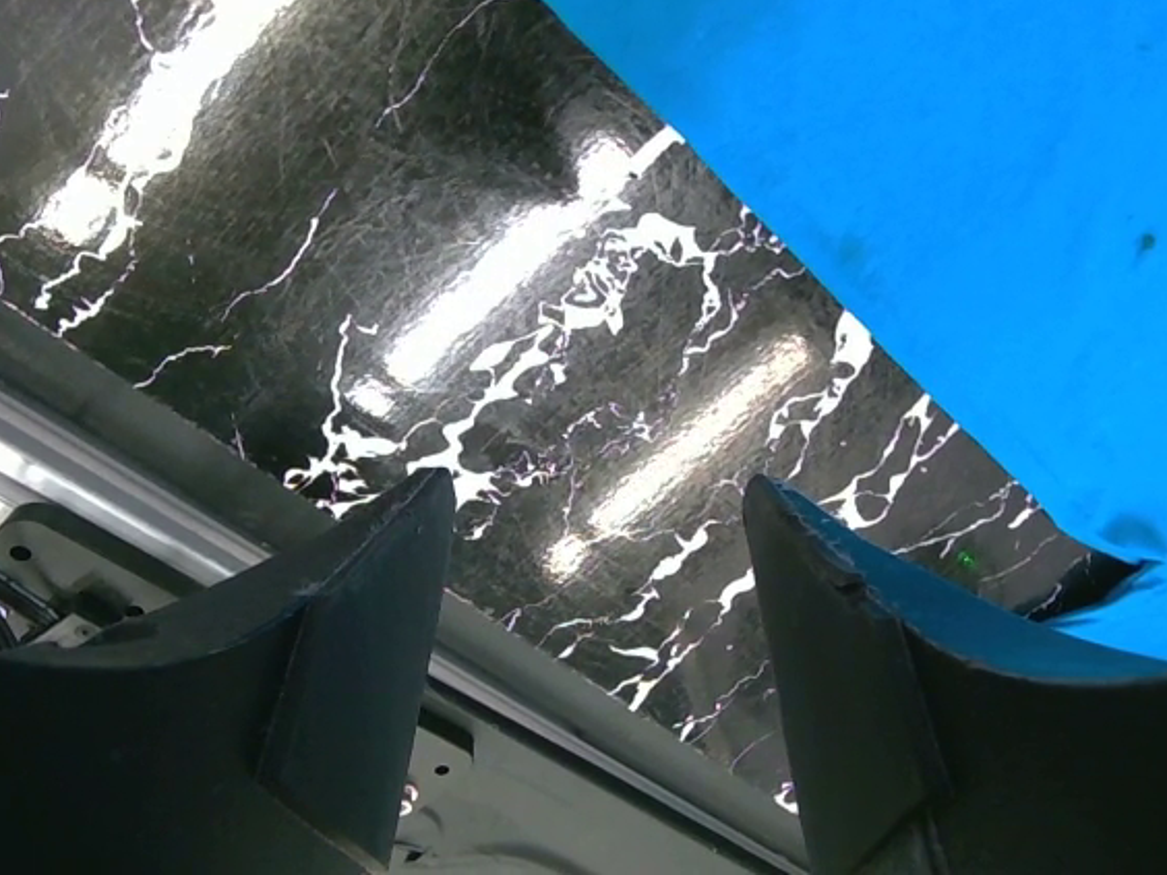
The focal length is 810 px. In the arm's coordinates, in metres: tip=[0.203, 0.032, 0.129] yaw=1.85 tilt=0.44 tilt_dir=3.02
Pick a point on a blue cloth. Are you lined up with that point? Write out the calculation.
Blue cloth: at (985, 98)
Spot straight below the gripper: (534, 275)
Error right in the picture ≈ 0.144 m
Error up in the picture ≈ 0.055 m
Picture right, in the arm's axes = (cos(yaw), sin(yaw)) = (cos(1.85), sin(1.85)) = (-0.276, 0.961)
Picture up, in the arm's axes = (-sin(yaw), cos(yaw)) = (-0.961, -0.276)
Move = error right · picture right + error up · picture up = 0.144 · (-0.276, 0.961) + 0.055 · (-0.961, -0.276) = (-0.093, 0.123) m
Target = tip + move = (0.203, 0.032) + (-0.093, 0.123) = (0.110, 0.155) m
Distance to move = √((-0.093)² + 0.123²) = 0.154 m
Lined up (within 0.02 m)? 0.154 ≥ 0.02, so no
